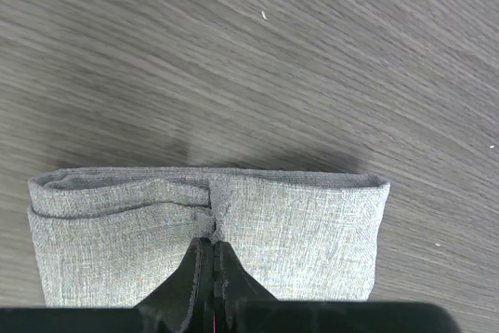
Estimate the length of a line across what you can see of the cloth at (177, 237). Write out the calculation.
Physical size ≈ 15.8 cm
Endpoints: (32, 237), (376, 237)
Size in the image = 376 − 32 = 344 px
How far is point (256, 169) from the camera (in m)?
0.175
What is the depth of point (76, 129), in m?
0.148
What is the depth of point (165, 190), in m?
0.153
